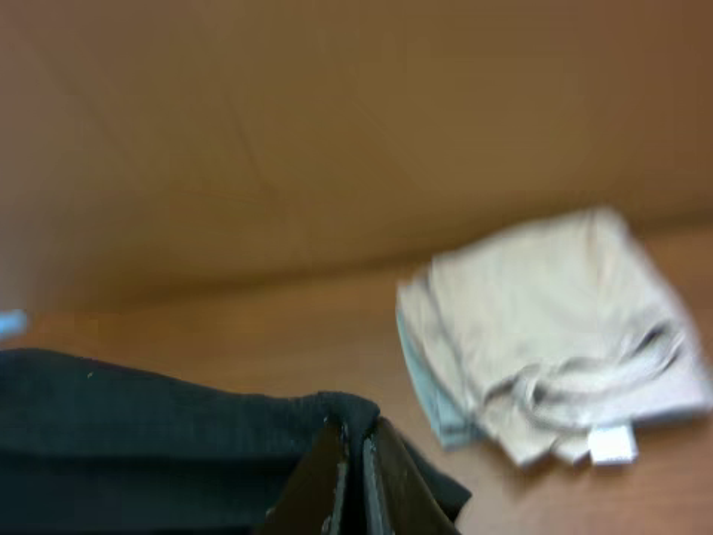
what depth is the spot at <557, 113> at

52.0 cm

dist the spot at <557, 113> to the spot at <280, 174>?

31.9 cm

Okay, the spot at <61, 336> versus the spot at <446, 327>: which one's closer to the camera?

the spot at <446, 327>

